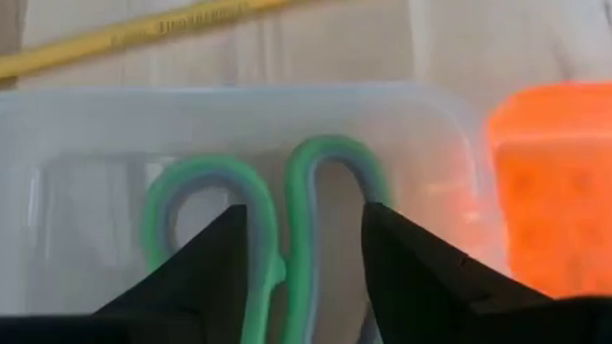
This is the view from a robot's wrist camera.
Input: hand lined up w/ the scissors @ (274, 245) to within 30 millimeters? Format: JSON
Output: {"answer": true}
